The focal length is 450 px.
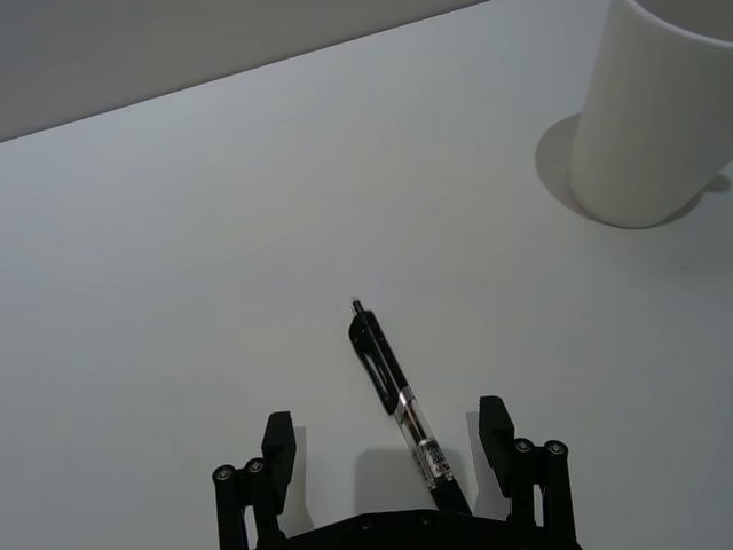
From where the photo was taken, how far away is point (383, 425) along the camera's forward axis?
0.207m

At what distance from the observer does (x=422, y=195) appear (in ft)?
0.891

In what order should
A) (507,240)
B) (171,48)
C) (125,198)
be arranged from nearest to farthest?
1. (507,240)
2. (125,198)
3. (171,48)

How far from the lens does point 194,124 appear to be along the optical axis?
0.320 meters

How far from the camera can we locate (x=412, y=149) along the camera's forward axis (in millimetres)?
291

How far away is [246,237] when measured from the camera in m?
0.266

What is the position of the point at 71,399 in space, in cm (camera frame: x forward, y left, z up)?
(22.5, 15.0, -6.6)

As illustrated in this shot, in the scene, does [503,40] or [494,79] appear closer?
[494,79]

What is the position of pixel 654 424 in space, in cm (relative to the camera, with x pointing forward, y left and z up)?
(19.7, -12.6, -6.9)

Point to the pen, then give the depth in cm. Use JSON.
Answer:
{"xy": [395, 389], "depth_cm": 20.7}

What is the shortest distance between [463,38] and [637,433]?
11.61 inches

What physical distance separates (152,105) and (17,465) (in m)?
0.247

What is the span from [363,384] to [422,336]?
38mm

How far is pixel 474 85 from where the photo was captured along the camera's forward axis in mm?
318

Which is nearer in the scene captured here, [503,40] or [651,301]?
[651,301]

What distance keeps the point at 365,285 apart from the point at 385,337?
0.033m

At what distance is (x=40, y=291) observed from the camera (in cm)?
25.9

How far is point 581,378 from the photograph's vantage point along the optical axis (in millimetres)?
210
